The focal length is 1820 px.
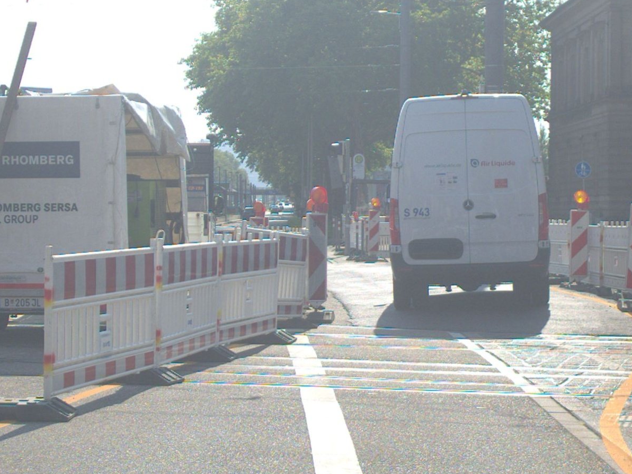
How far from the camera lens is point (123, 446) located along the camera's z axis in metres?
10.7

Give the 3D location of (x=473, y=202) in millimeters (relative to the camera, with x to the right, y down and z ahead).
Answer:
(1878, -414, 21696)

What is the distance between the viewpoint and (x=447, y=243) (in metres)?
21.8

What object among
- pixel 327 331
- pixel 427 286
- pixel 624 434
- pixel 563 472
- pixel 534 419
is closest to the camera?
pixel 563 472

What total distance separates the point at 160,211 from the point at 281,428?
870 centimetres

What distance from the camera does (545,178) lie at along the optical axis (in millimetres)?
21677

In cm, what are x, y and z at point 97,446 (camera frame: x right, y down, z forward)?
(-129, 123, 1072)

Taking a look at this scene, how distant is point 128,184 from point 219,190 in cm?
798

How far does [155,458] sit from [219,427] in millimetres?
1289

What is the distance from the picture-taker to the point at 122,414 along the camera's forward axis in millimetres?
12293

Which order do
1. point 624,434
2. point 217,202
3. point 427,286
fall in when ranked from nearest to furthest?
point 624,434, point 427,286, point 217,202

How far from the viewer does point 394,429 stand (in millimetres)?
11454

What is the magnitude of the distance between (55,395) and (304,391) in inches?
74.1

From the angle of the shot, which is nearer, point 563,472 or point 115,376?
point 563,472

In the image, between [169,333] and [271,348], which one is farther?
[271,348]

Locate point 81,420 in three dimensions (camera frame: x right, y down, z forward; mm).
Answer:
(-1512, 1174, 11691)

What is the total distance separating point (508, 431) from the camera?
1138 centimetres

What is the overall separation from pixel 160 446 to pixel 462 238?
449 inches

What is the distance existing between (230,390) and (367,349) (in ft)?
13.2

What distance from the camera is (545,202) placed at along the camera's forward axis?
21683 millimetres

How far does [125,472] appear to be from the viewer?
9.76 meters

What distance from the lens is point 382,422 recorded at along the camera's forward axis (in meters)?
11.8

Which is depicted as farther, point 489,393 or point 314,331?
point 314,331
